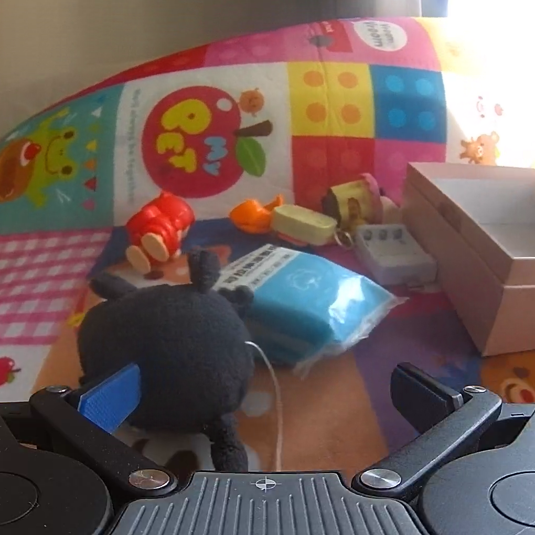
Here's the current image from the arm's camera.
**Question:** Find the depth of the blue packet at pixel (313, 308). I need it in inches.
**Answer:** 7.6 in

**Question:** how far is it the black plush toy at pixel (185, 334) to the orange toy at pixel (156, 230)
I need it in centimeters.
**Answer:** 17.6 cm

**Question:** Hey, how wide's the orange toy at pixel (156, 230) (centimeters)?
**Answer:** 5.0 cm

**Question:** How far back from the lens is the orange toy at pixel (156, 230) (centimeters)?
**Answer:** 30.7 cm

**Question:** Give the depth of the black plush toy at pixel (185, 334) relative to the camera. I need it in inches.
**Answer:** 5.9 in

